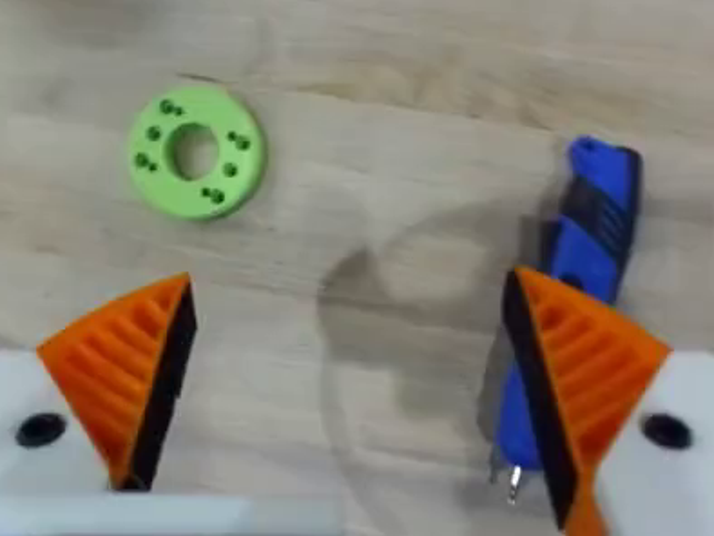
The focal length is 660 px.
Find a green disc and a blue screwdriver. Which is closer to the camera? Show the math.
Green disc: pixel (194, 107), depth ≈ 43.2 cm
Blue screwdriver: pixel (586, 256), depth ≈ 38.8 cm
Comparison: 38.8 < 43.2
Closer: blue screwdriver
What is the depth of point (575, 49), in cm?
42.5
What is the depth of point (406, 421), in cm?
43.8
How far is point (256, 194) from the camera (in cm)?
44.9
